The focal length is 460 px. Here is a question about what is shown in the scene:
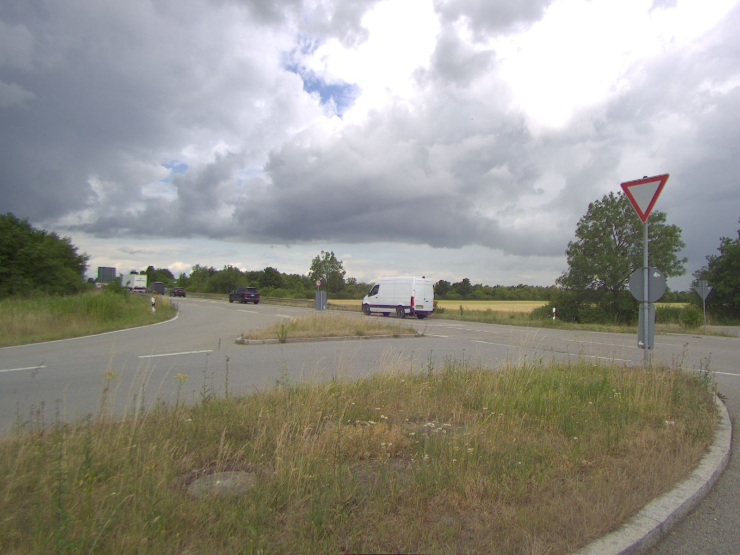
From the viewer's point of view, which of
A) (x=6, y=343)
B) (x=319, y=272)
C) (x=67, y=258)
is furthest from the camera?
(x=319, y=272)

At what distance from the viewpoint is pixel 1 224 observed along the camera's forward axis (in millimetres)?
30455

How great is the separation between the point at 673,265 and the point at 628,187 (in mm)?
25737

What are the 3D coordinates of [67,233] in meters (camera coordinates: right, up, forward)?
(-24.19, 3.38, 37.42)

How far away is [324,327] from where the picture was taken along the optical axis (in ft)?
44.7

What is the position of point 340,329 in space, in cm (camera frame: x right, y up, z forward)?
(-86, -147, 1360)

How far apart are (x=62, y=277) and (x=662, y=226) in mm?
40774

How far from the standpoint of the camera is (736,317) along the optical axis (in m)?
36.3

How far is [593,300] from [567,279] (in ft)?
7.82

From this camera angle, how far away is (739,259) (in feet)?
119

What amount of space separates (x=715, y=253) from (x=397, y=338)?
148 feet

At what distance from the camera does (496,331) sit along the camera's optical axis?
54.8 ft

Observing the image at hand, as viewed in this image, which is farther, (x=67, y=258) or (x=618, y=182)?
(x=67, y=258)

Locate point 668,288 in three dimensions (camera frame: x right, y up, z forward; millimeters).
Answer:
(19267, -719, 28687)

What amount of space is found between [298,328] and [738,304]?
41.5m

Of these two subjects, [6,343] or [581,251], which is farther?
[581,251]

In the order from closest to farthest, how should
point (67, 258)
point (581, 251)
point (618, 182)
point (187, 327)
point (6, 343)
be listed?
point (618, 182) < point (6, 343) < point (187, 327) < point (581, 251) < point (67, 258)

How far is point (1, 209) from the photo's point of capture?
3468 centimetres

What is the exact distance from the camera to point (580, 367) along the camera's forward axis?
6.77 m

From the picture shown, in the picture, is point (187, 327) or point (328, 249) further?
point (328, 249)

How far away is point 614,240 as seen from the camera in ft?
100

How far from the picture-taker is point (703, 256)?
38441 mm

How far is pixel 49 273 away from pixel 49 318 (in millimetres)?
18800
